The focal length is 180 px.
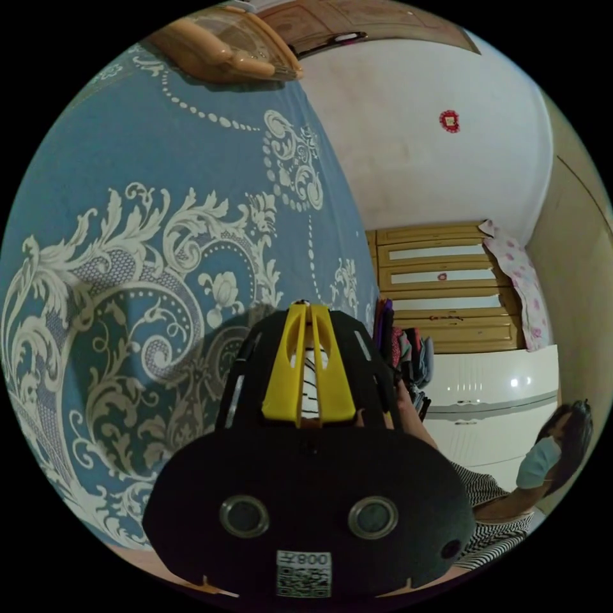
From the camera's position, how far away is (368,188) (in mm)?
2256

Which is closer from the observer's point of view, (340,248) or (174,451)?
(174,451)

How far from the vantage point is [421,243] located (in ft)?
8.273

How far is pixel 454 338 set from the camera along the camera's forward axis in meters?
1.822

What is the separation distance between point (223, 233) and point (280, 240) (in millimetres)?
129

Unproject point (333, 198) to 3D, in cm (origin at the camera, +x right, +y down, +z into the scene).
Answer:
(9.0, -40.1, 56.0)

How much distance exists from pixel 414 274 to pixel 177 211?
9.569 ft

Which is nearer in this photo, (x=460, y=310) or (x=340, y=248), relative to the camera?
(x=340, y=248)

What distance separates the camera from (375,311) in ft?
4.178

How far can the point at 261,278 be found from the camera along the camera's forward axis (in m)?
0.284

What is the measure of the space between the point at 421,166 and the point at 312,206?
8.448ft

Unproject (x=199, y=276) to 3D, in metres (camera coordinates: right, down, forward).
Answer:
(-0.128, -0.042, 0.187)

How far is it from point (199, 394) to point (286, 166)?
1.524 feet

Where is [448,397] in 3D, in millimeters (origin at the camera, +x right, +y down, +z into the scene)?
(1597, 962, 1539)

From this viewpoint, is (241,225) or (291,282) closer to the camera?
(241,225)

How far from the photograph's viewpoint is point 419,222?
2599mm

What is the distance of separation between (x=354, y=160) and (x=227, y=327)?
2731 mm

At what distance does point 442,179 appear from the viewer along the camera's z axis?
5.593ft

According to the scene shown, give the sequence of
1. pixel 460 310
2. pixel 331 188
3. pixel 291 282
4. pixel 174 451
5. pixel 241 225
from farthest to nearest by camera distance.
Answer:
pixel 460 310 > pixel 331 188 > pixel 291 282 > pixel 241 225 > pixel 174 451

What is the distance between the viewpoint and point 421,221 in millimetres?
2563

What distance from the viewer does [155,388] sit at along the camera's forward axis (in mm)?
132

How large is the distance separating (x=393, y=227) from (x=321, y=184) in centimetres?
306.0

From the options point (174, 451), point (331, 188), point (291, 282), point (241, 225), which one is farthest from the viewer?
point (331, 188)
